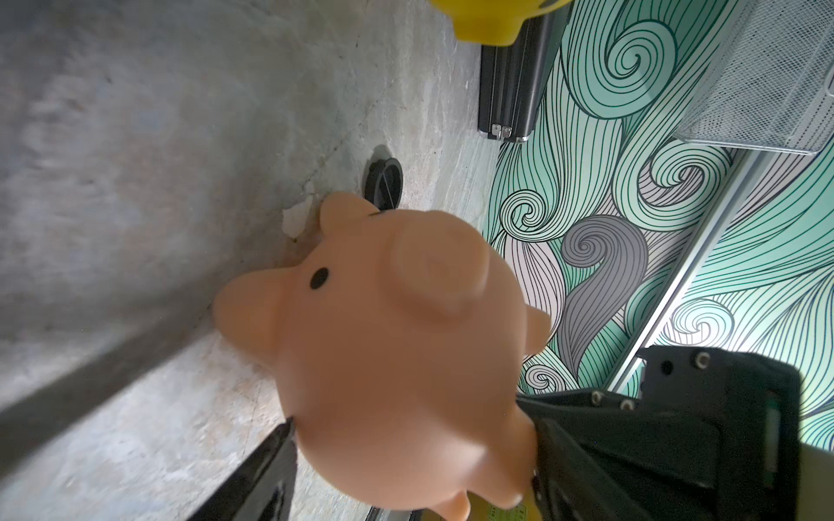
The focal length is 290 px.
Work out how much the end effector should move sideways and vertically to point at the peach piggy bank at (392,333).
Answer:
left by 0.5 cm, then up by 3.5 cm
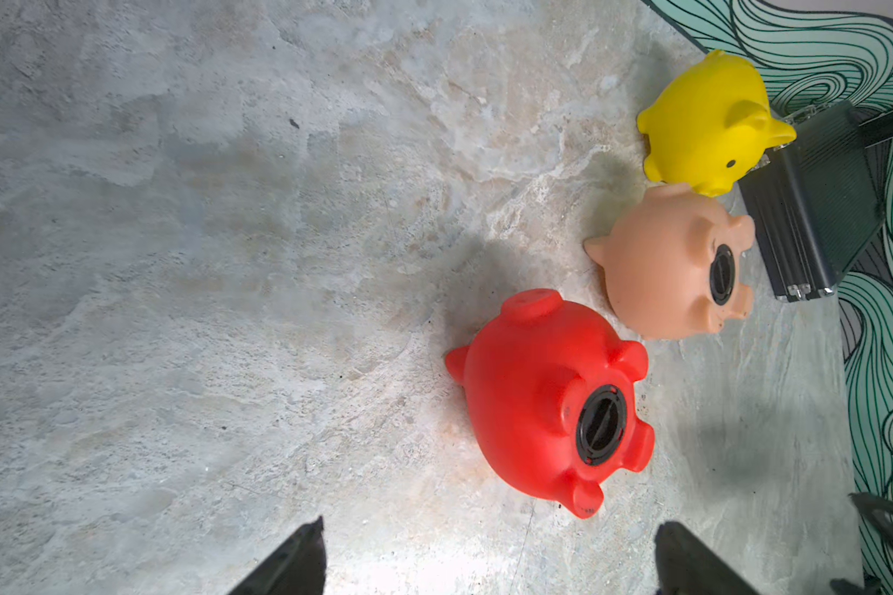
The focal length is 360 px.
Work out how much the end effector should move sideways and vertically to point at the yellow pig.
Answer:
right by 20.2 cm, then up by 9.4 cm
